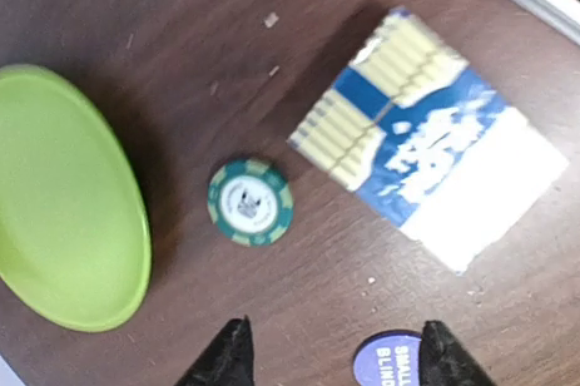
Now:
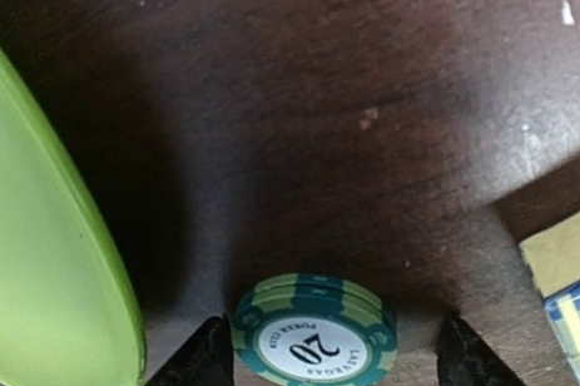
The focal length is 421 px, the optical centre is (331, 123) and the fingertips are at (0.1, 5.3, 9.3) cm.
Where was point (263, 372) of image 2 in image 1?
[233, 236]
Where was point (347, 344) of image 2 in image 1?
[261, 192]
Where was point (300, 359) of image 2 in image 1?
[245, 216]
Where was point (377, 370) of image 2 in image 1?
[284, 209]
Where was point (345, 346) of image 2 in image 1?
[260, 195]
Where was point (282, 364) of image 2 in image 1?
[239, 224]
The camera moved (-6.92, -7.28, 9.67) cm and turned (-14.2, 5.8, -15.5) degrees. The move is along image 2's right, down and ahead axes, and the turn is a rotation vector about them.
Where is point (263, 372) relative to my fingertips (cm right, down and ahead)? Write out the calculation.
In image 1: (233, 236)
Lens distortion: too large to triangulate
Depth ~ 9.3 cm
Right of the camera ~ -1.7 cm
Down from the camera ~ 6.3 cm
From the fingertips = (right, down, depth) - fingertips = (-1.7, 6.3, 9.3) - (0.1, 5.3, 9.3) = (-1.8, 1.0, 0.0) cm
Between the fingers? yes
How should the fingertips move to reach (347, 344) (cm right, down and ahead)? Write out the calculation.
In image 1: (261, 192)
Lens distortion: significant, but it mostly cancels in the depth
Without the rotation = (261, 192) rotated by (14.2, -5.8, 15.5) degrees = (215, 61)
Shift in y = 61 - 344 = -283 px
Pixels from centre = 61 - 123 = -62 px
Depth = (focal length * move down - pixels from centre * move ahead) / shift = (421 * (-7.28) - (-62) * 9.67) / (-283) = (-3064.88 - (-599.54)) / (-283) = -2465.34 / (-283) = 8.7 cm
Right of the camera ~ 0.4 cm
Down from the camera ~ 5.0 cm
From the fingertips = (right, down, depth) - fingertips = (0.4, 5.0, 8.7) - (0.1, 5.3, 9.3) = (0.3, -0.3, -0.6) cm
Between the fingers? yes
